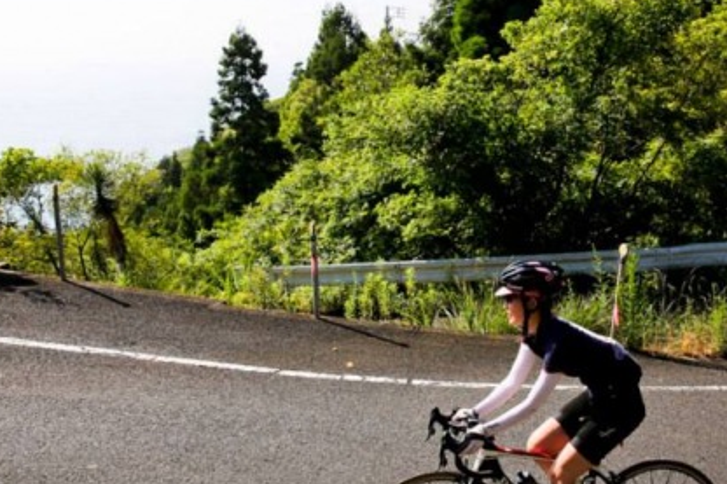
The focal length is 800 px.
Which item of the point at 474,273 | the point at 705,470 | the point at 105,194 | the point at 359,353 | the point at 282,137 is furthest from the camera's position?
the point at 282,137

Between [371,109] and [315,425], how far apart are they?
9.69m

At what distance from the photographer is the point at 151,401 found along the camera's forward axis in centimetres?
714

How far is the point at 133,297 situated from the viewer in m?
10.1

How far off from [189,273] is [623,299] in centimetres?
764

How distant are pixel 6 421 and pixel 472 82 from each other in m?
9.04

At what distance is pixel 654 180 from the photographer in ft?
43.3

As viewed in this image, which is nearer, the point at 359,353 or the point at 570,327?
the point at 570,327

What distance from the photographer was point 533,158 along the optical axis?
41.0 feet

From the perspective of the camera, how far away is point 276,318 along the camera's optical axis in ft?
31.4

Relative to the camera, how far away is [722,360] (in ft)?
26.9

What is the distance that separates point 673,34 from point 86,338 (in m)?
9.76

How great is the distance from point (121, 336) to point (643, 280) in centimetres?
650

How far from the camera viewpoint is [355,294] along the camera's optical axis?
34.2ft

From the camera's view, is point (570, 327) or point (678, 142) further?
point (678, 142)

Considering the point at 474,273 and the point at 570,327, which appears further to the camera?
the point at 474,273

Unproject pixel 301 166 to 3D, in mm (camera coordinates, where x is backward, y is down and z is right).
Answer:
(-17858, -1677, -1357)

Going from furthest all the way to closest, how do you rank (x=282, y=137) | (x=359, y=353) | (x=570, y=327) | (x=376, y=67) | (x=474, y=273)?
(x=282, y=137)
(x=376, y=67)
(x=474, y=273)
(x=359, y=353)
(x=570, y=327)

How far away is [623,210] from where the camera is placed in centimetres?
1321

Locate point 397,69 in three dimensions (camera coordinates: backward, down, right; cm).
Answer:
(-4302, -938, 188)

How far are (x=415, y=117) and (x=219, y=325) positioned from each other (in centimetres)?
499

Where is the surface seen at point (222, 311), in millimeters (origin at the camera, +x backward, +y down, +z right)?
(-9706, 827, -1662)

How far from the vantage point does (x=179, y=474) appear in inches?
230
